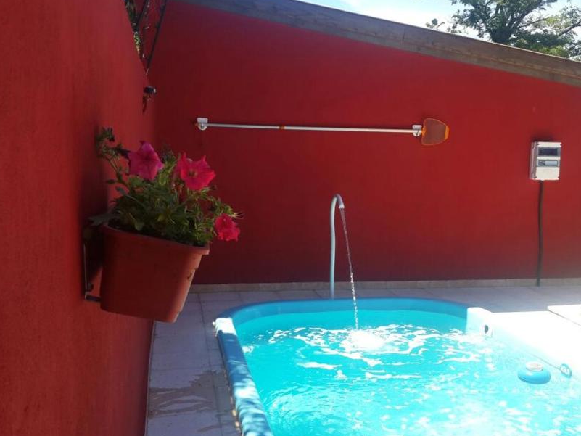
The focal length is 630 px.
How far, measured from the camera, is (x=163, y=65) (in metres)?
6.18

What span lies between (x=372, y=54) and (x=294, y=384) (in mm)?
3568

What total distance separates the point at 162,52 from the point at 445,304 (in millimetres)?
3689

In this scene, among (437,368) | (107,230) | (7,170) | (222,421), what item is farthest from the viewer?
(437,368)

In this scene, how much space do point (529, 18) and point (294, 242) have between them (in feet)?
60.2

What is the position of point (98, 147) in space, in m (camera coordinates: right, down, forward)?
(-0.55, -0.20, 1.81)

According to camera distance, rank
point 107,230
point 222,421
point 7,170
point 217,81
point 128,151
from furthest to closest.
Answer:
1. point 217,81
2. point 222,421
3. point 128,151
4. point 107,230
5. point 7,170

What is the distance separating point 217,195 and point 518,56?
351cm

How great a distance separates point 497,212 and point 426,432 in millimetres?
3715

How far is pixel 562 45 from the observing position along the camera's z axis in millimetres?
21334

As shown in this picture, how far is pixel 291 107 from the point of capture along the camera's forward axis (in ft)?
21.2

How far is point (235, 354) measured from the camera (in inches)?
170

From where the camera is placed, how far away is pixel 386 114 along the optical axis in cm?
663

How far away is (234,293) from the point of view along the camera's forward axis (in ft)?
20.9

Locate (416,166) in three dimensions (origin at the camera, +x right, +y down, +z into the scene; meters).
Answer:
(1.37, -0.56, 6.78)

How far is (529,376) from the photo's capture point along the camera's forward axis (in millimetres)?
4533

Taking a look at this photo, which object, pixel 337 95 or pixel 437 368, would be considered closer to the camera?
pixel 437 368

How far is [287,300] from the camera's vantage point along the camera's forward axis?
5928mm

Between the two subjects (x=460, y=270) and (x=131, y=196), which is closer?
(x=131, y=196)

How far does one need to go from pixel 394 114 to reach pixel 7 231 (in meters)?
6.10

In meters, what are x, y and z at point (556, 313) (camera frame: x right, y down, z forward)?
(2.40, 0.86, 5.58)

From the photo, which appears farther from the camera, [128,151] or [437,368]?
[437,368]

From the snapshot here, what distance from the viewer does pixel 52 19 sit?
123cm
